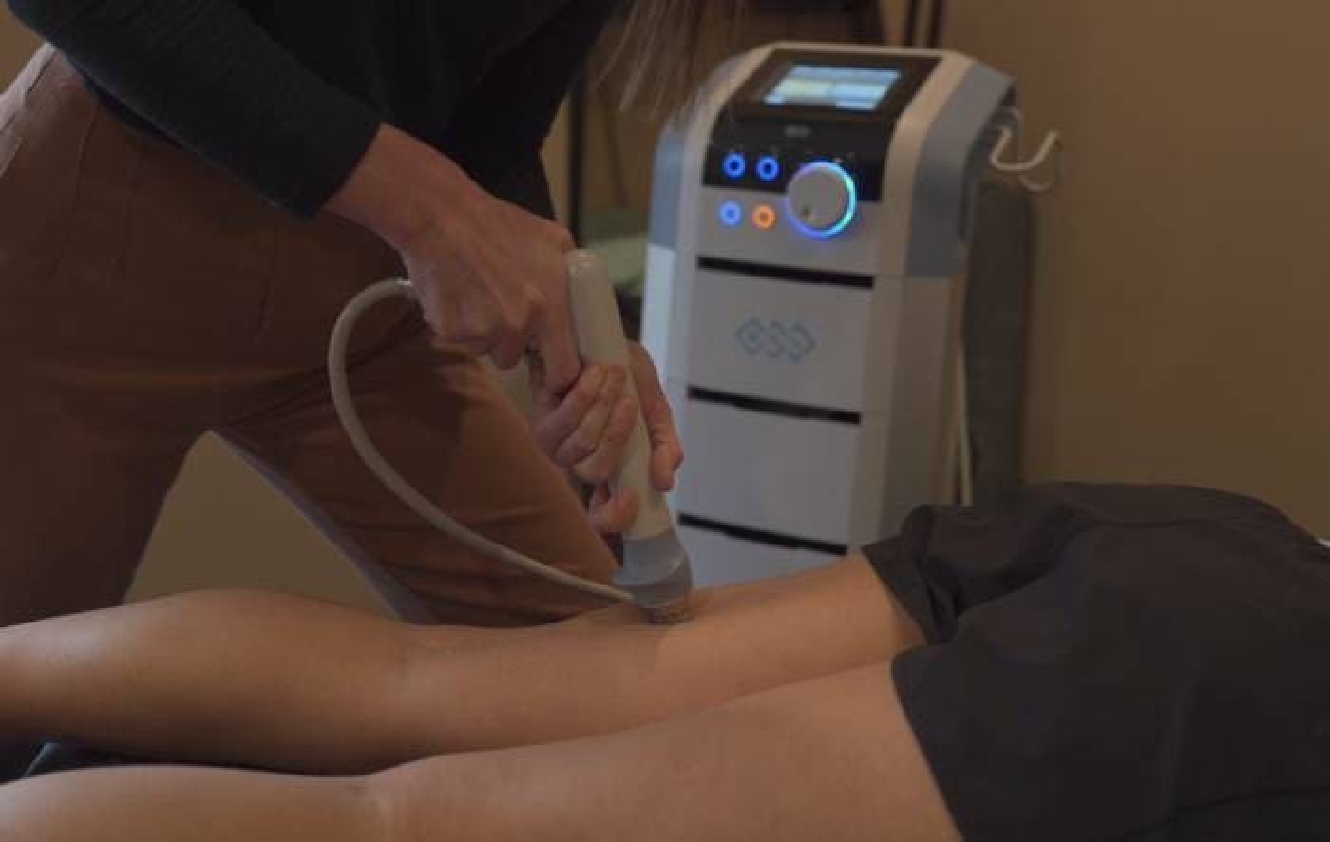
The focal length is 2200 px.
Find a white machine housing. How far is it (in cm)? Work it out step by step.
Position in the image: (814, 293)
Edge pixels: (768, 574), (855, 46)
Size in the image = √((855 − 768)² + (574 − 46)²) = 535 px
Actual size ≈ 72.0 cm
Depth = focal length × actual size ÷ size in the image = 2200 × 72.0 ÷ 535 = 296.1 cm
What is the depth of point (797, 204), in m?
2.892
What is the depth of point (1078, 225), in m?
3.702
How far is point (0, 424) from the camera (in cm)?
194.6
